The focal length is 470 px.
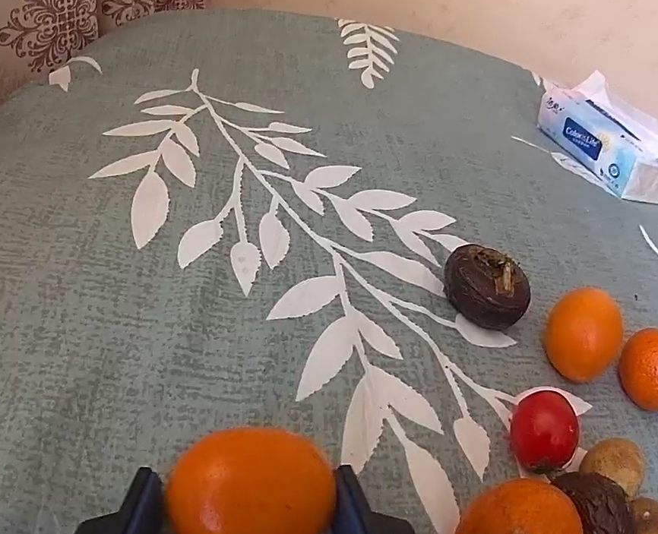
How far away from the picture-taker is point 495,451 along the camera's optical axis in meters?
0.146

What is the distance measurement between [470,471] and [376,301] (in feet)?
0.253

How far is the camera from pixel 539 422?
0.136 meters

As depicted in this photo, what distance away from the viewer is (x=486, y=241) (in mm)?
243

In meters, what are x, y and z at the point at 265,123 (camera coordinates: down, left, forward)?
(-0.092, 0.037, 0.286)

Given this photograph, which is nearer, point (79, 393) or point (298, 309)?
point (79, 393)

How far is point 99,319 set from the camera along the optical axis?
0.479 ft

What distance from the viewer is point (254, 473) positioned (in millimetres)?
93

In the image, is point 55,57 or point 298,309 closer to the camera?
point 298,309

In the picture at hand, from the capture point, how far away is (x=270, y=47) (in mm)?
415

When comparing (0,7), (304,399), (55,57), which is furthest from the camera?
(55,57)

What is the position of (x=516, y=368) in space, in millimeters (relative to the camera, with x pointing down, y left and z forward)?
(38, -78, 179)

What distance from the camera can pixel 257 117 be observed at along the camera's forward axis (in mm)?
291

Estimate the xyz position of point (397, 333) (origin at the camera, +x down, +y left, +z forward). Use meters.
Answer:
(0.025, -0.026, 0.177)

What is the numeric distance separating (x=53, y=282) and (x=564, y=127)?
1.439 feet

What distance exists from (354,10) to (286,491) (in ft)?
3.735

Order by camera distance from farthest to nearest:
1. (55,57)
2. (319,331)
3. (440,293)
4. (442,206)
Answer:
1. (55,57)
2. (442,206)
3. (440,293)
4. (319,331)

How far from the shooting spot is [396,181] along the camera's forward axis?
26.5 cm

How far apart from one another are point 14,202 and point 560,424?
235 millimetres

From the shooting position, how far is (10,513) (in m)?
0.086

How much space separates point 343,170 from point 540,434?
175 mm

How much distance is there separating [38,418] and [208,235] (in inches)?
4.11

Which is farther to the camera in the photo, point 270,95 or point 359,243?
point 270,95
